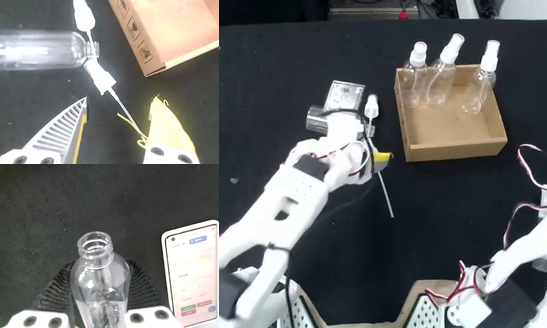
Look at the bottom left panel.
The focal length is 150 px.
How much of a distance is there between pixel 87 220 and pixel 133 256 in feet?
0.247

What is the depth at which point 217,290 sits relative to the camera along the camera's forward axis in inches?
8.99

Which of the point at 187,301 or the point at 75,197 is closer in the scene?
the point at 75,197

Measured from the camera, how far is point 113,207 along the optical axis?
0.187 metres

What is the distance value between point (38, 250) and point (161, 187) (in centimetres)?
16.7

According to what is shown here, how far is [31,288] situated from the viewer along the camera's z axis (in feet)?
0.679

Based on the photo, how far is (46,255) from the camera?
196 mm

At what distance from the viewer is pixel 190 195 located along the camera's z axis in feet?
0.624

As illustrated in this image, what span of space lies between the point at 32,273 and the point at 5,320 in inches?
3.31

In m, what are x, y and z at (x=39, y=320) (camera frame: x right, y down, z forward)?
(-0.033, 0.036, 0.075)

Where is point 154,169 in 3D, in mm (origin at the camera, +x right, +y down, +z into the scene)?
(54, -85, 179)

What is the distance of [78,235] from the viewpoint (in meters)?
0.192

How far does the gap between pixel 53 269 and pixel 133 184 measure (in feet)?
0.476

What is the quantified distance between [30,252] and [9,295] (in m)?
0.070

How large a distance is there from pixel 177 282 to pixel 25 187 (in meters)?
0.227

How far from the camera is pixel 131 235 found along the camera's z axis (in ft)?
0.651

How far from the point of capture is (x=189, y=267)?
213 millimetres

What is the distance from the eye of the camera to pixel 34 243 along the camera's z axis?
0.625 ft

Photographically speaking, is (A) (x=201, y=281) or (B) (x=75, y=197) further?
(A) (x=201, y=281)

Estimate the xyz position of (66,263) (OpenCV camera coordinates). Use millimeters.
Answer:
(-54, 24, 201)
